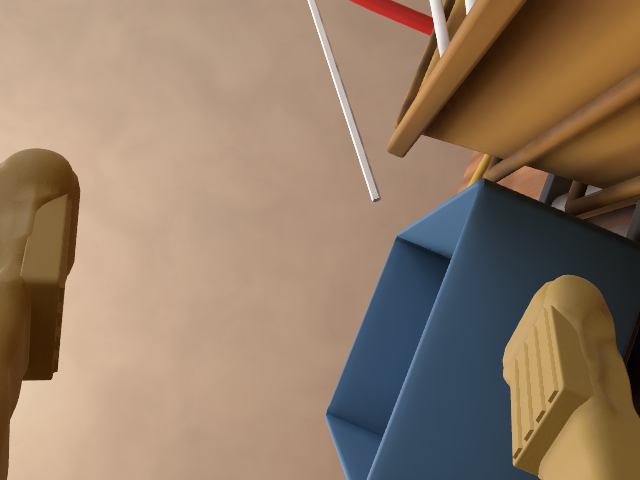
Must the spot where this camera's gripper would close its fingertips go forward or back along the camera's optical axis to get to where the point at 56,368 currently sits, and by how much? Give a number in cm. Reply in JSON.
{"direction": "back", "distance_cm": 3.5}

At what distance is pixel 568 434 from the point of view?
0.10 metres

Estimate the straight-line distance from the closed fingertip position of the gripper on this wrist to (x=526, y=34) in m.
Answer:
0.10

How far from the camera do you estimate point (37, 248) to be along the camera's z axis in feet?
0.32

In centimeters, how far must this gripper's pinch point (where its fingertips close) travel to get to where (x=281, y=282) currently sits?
217.1

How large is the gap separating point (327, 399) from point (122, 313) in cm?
84.0

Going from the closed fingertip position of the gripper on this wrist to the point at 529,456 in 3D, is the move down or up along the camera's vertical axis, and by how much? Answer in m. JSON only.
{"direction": "down", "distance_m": 0.034}

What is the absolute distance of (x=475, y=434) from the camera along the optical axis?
261 mm

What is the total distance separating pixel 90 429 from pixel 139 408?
0.625 ft

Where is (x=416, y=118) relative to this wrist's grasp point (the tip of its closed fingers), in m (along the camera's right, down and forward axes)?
(0.042, -0.056, 0.109)

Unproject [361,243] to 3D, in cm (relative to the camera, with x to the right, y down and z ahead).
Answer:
(16.2, 1.4, 233.0)

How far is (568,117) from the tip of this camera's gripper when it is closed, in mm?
137

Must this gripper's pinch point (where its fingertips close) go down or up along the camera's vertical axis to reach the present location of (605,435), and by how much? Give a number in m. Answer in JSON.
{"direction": "down", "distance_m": 0.026}

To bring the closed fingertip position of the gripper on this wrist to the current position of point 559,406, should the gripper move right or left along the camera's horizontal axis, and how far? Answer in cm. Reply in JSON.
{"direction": "right", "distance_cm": 4.5}

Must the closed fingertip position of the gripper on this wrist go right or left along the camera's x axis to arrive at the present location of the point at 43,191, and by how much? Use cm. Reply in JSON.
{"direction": "left", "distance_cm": 4.9}

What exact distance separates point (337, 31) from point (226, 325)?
125.8 cm

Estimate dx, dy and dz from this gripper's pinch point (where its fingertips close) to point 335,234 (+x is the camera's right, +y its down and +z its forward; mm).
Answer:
(63, -28, 2193)

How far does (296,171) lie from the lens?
2347 mm

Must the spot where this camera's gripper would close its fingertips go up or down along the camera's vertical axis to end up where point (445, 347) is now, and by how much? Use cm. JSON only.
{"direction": "down", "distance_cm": 4.1}

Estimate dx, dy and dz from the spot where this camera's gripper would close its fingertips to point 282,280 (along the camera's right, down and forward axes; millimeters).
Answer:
(-142, 150, 2161)
